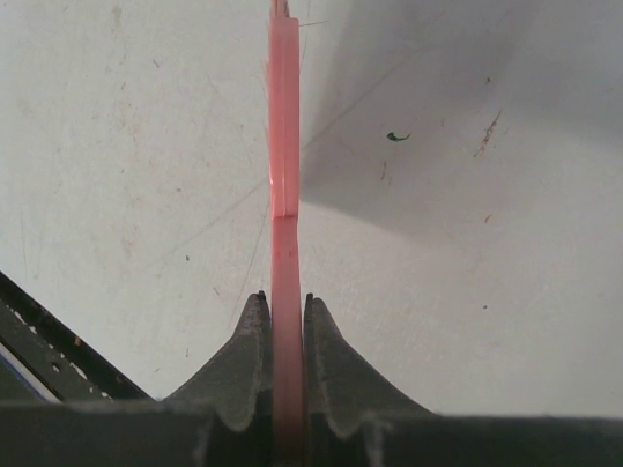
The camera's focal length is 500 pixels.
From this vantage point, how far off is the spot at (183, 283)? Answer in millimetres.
356
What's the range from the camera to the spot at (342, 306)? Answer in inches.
11.5
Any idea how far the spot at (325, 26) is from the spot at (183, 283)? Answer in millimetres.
197
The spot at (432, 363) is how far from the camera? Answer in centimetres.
26.6
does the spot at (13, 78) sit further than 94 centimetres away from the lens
no
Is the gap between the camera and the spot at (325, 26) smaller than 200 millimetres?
no
